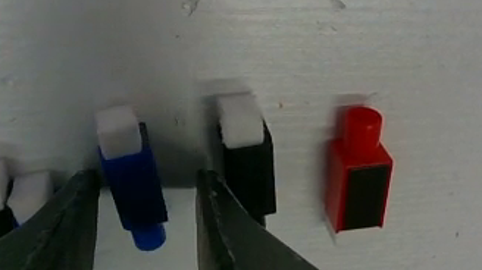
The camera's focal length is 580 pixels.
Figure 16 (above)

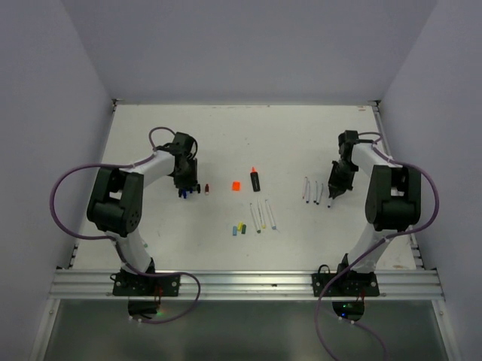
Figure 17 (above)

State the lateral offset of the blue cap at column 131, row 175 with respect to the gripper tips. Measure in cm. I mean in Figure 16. It comes to 0.5 cm left.
